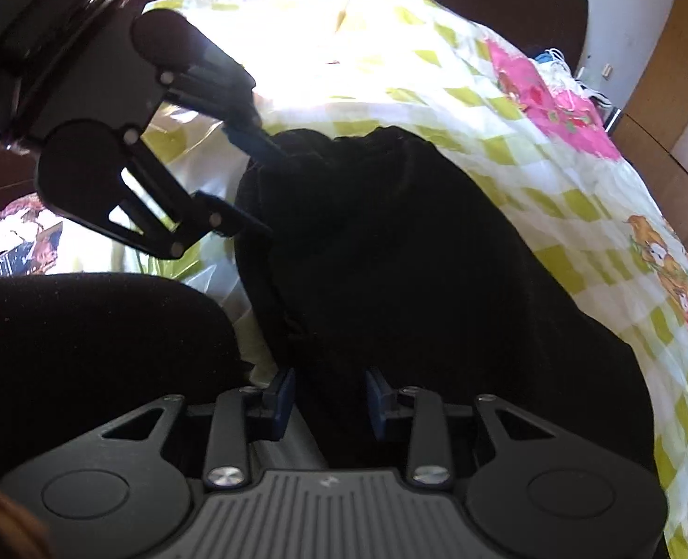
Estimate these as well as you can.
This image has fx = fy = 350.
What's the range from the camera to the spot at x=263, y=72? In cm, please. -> approximately 40.0 cm
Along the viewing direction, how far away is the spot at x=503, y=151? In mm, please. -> approximately 454 mm
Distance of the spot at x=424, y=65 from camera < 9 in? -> no
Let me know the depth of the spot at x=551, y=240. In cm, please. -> approximately 31.1 cm
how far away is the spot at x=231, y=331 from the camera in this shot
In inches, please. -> approximately 7.0 in
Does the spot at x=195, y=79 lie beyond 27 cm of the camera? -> no
